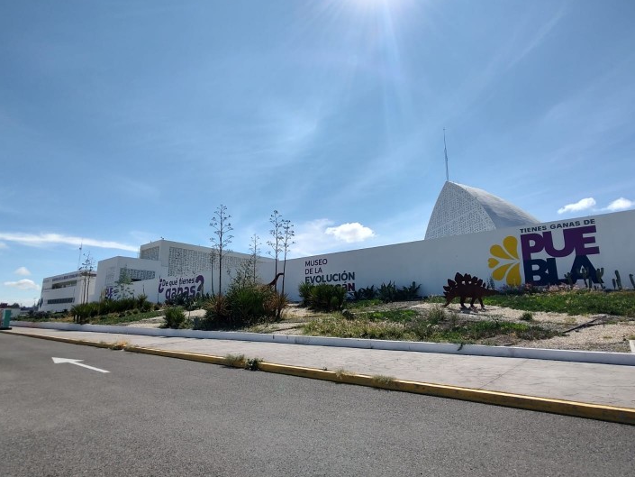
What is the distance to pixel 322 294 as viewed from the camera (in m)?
20.0

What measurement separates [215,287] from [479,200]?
3222 centimetres

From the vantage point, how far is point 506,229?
70.4 feet

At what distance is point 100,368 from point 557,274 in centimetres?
2046

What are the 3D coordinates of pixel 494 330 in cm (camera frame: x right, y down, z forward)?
(485, 255, 1044)

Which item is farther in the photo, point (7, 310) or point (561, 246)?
point (7, 310)

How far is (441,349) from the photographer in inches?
364

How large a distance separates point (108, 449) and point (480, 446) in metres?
3.63

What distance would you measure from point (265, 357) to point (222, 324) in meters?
8.31

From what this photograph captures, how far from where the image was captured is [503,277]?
69.4 ft

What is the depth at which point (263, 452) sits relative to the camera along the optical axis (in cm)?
354

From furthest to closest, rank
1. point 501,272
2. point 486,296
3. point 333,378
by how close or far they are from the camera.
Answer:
point 501,272 → point 486,296 → point 333,378

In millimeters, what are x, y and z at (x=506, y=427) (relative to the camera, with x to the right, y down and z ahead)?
(2115, 2128, 4229)

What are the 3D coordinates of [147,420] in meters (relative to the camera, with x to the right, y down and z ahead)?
(-2.10, 2.25, 4.60)

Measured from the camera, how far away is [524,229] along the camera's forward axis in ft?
67.8

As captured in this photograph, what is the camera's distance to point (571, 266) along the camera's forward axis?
19.2 m

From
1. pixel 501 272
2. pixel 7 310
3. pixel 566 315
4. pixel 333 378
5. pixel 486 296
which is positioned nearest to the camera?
pixel 333 378

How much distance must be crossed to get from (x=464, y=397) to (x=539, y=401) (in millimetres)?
978

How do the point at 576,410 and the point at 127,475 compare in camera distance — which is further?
the point at 576,410

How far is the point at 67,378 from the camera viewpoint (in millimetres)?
7709

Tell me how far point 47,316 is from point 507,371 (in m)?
48.8

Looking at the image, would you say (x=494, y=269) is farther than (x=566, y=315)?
Yes

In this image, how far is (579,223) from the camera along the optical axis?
763 inches
